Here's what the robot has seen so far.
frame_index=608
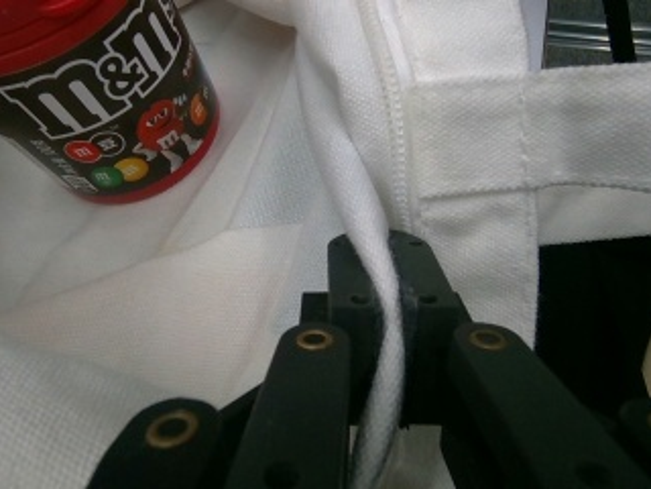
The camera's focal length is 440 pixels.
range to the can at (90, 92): 11.1 centimetres
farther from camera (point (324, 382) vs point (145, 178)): Point (145, 178)
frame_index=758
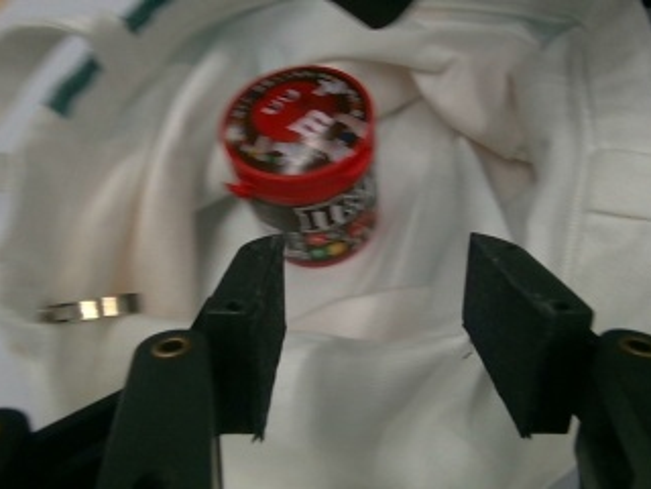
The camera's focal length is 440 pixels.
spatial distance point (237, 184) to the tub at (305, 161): 3.2 centimetres
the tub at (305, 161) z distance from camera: 16.5 centimetres
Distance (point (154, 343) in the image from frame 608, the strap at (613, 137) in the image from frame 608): 11.7 centimetres
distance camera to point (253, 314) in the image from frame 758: 7.3 centimetres
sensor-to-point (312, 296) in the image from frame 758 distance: 21.7 centimetres
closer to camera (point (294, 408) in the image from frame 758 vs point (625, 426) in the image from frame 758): Point (625, 426) in the image from frame 758
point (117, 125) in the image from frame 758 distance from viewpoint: 20.8 centimetres
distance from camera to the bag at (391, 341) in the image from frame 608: 8.0 centimetres
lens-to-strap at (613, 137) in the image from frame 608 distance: 9.9 centimetres
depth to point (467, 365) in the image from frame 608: 6.5 centimetres
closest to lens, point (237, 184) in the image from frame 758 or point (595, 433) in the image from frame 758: Point (595, 433) in the image from frame 758
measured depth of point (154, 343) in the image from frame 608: 10.7 centimetres
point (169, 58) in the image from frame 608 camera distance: 12.5 centimetres
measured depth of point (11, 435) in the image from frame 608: 7.9 centimetres
